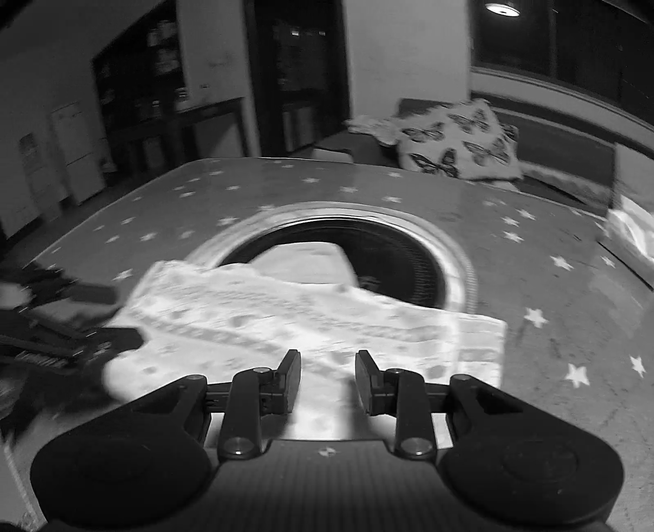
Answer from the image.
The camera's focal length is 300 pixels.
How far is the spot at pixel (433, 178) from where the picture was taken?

Looks like 0.49 m.

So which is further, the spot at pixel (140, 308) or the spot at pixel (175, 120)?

Probably the spot at pixel (175, 120).

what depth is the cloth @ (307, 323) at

The cloth @ (307, 323) sits about 0.22 m away.

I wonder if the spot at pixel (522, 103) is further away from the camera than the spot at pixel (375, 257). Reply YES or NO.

YES

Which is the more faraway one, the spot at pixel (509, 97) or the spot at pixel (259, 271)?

That's the spot at pixel (509, 97).

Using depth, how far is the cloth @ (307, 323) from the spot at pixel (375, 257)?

About 0.13 m.

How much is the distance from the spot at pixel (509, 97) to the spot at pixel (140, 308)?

2.45 m or so.

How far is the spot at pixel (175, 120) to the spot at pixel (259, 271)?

About 2.07 m apart.

